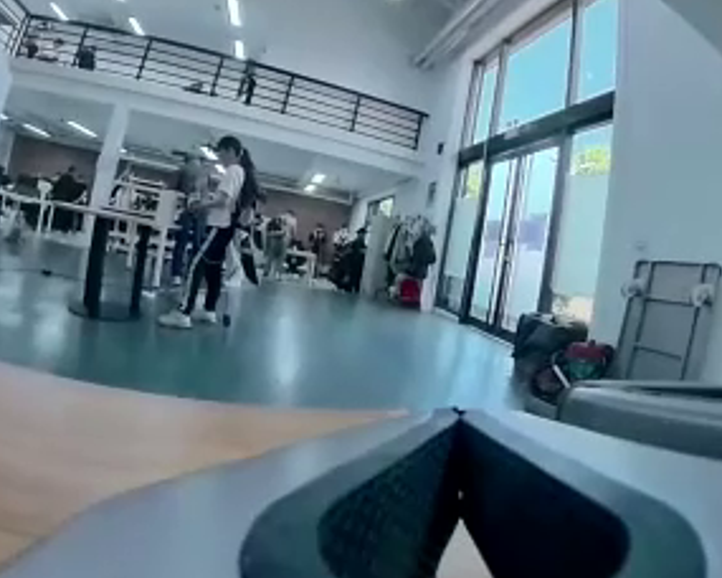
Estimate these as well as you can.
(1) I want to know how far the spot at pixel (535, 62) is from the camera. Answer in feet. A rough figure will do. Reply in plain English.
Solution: Approximately 14 ft.
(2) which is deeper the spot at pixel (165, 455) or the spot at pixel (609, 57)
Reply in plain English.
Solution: The farther one is the spot at pixel (609, 57).
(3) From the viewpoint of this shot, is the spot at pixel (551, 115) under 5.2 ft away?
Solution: no
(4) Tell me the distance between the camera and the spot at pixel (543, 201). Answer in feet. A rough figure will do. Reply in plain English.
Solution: I'd say 13 ft.
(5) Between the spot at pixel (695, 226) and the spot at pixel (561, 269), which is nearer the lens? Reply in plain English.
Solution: Should be the spot at pixel (695, 226).
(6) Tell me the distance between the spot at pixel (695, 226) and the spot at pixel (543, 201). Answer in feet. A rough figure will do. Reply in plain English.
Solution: About 7 ft apart.
